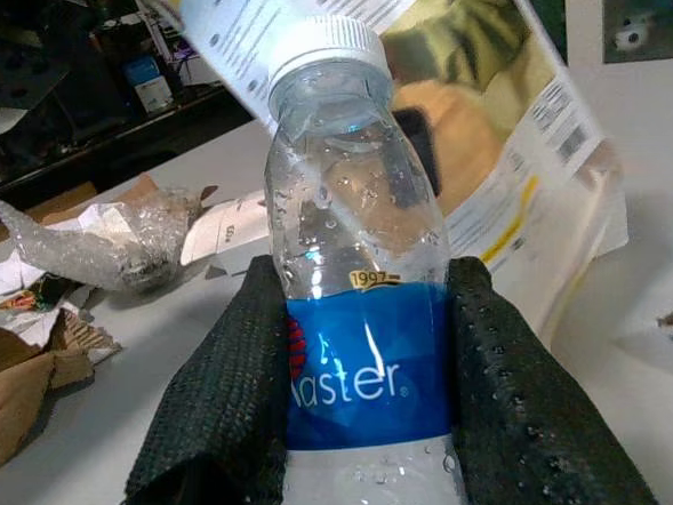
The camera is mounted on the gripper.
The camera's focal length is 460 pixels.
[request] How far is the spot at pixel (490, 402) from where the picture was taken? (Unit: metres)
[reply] 0.064 m.
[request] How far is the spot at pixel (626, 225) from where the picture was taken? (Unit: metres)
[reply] 0.219 m.
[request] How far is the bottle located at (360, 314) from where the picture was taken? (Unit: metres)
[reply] 0.075 m.
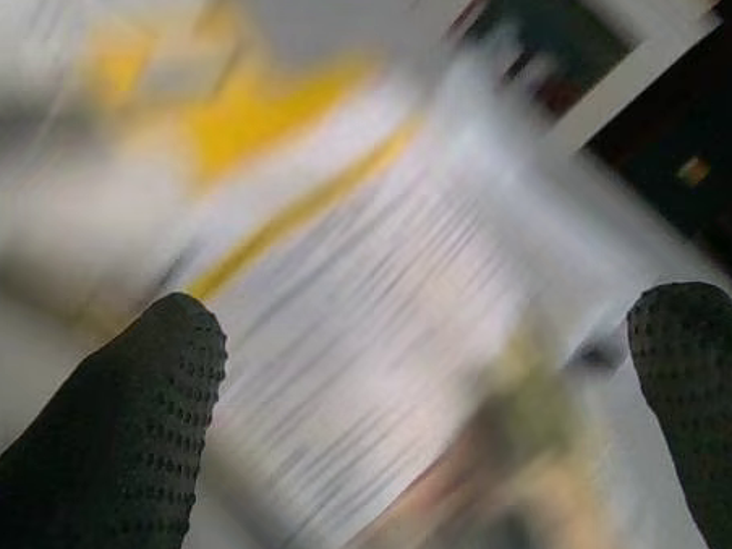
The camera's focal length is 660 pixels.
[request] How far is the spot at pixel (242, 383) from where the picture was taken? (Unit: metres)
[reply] 0.148 m.
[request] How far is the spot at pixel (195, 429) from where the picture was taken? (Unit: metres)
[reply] 0.088 m.
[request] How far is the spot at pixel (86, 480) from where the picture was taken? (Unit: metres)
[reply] 0.062 m.
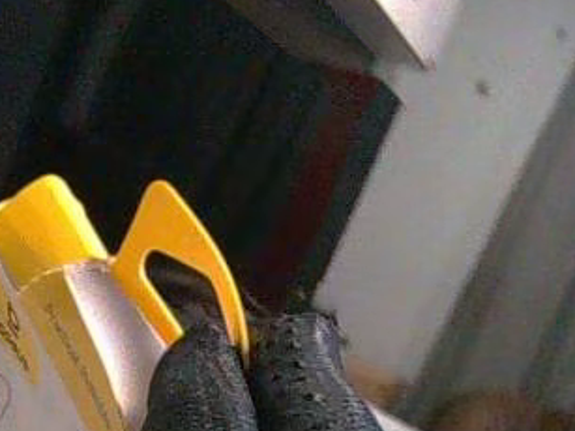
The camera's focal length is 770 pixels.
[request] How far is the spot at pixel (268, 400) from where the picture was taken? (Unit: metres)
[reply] 0.077 m.
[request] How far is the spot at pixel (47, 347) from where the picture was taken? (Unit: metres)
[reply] 0.119 m.
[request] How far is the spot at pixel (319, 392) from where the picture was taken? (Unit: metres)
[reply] 0.075 m.
